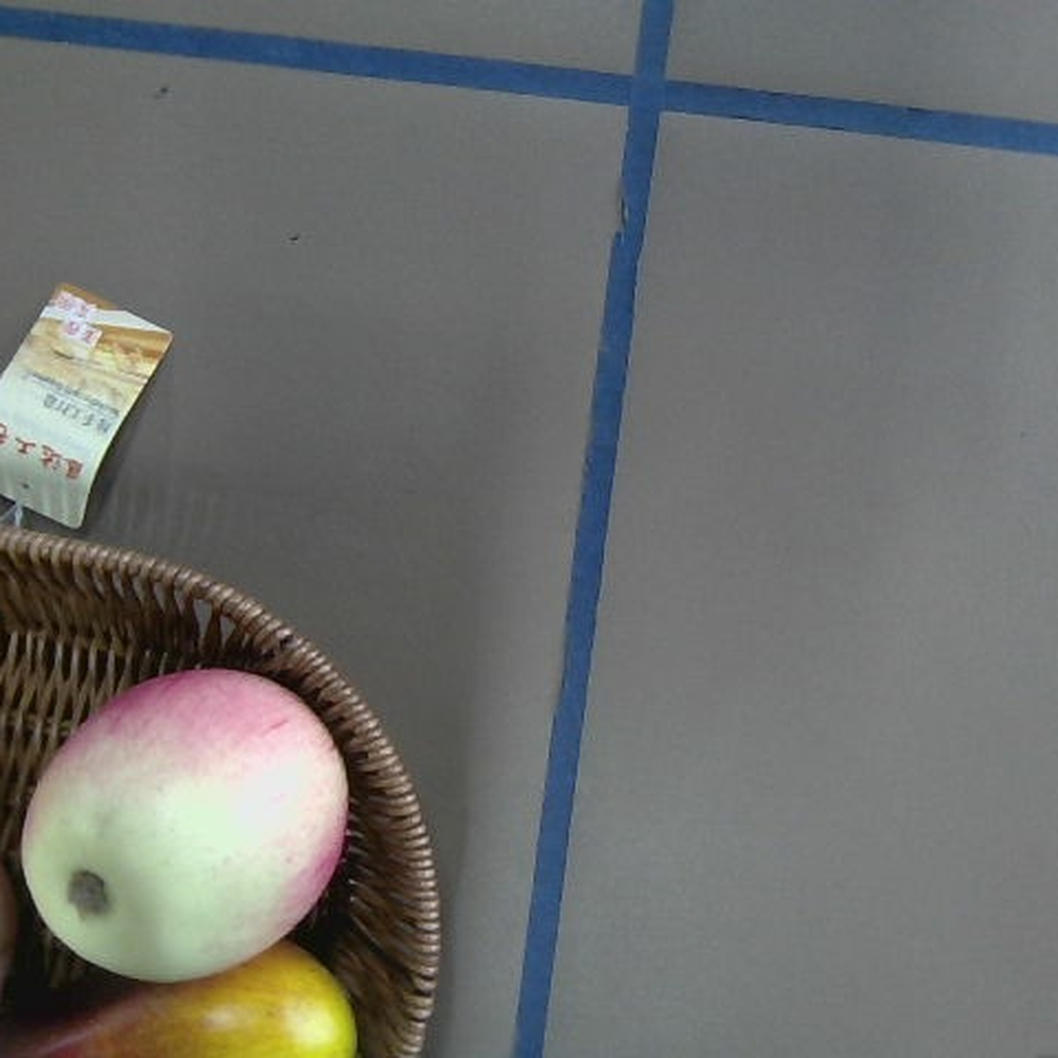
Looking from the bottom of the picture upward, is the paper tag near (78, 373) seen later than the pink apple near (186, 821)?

yes

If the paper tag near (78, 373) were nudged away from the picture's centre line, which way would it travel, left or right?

left

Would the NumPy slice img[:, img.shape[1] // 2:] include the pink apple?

no

